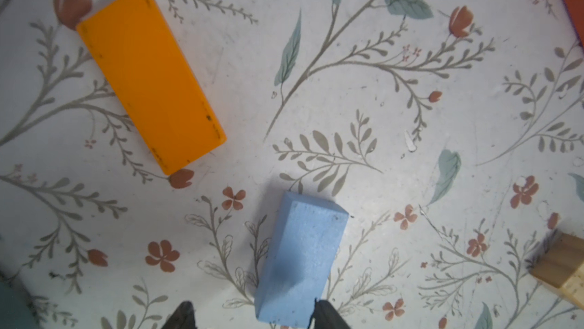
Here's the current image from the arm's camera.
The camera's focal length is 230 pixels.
Query: Pick the farther one: the orange block at (152, 79) or the light blue block at (300, 257).
Result: Comparing the orange block at (152, 79) with the light blue block at (300, 257), the object at greater depth is the light blue block.
Query: I'm about to grab the orange block at (152, 79). How wide is it in millimeters?
Result: The orange block at (152, 79) is roughly 29 millimetres across.
